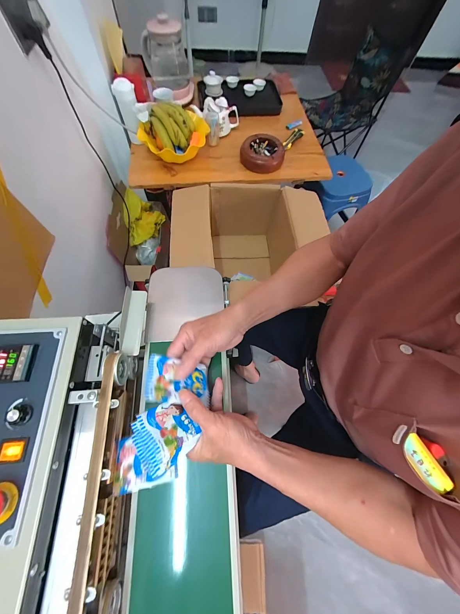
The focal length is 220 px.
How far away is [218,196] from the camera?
2.679 ft

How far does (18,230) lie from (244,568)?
100.4cm

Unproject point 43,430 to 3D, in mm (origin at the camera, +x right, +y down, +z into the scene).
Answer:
(-226, 149, 273)

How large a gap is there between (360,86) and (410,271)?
1.79m

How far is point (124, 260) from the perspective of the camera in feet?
3.63

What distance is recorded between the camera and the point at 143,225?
1.03m

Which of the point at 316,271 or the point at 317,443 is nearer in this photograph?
the point at 316,271

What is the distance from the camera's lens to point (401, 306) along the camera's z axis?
234mm

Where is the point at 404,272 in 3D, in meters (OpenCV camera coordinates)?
(0.189, -0.037, 0.243)

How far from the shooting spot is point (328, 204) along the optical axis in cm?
104.8

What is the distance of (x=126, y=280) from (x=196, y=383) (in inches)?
29.62

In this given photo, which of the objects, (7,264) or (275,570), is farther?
(275,570)

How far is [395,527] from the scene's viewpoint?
0.26 meters

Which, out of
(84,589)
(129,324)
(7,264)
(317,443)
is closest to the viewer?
(84,589)

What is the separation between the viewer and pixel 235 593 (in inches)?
15.02

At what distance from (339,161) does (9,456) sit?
59.62 inches

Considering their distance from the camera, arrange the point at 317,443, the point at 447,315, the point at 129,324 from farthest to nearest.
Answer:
the point at 317,443, the point at 129,324, the point at 447,315

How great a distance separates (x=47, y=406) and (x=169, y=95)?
3.579 feet

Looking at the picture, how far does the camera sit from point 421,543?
0.24 meters

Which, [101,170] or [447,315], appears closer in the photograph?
[447,315]

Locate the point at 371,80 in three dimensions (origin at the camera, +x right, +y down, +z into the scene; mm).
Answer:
(831, -1326, 1318)

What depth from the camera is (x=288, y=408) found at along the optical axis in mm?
1015

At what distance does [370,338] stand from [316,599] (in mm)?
1062
